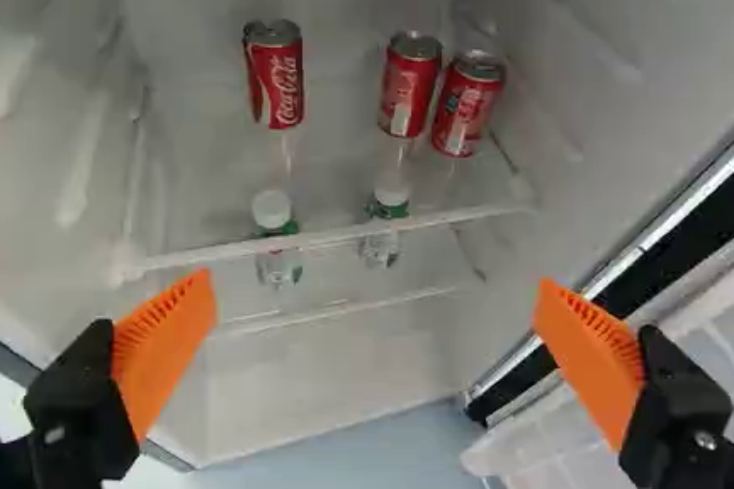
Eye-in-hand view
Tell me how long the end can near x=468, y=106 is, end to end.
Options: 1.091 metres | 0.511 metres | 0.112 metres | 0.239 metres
0.112 metres
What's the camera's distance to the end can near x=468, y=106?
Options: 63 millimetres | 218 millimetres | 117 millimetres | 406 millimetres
406 millimetres
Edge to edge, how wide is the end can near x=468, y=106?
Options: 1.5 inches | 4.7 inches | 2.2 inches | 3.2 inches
2.2 inches
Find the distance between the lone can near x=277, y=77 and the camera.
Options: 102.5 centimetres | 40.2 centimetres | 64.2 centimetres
40.2 centimetres
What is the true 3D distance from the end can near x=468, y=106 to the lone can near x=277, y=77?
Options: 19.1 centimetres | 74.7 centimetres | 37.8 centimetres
19.1 centimetres
